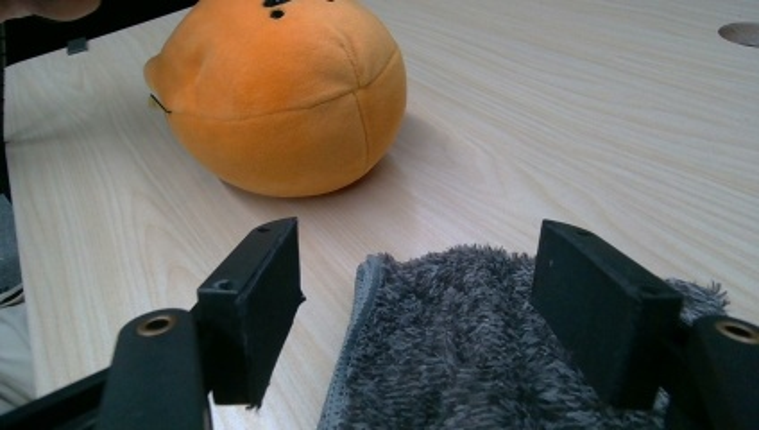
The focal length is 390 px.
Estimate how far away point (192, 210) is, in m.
0.238
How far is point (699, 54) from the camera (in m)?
0.298
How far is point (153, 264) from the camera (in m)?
0.211
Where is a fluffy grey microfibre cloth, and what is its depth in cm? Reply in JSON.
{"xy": [453, 361], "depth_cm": 12.9}
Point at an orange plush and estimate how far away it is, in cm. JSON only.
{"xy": [274, 74], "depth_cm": 16.6}
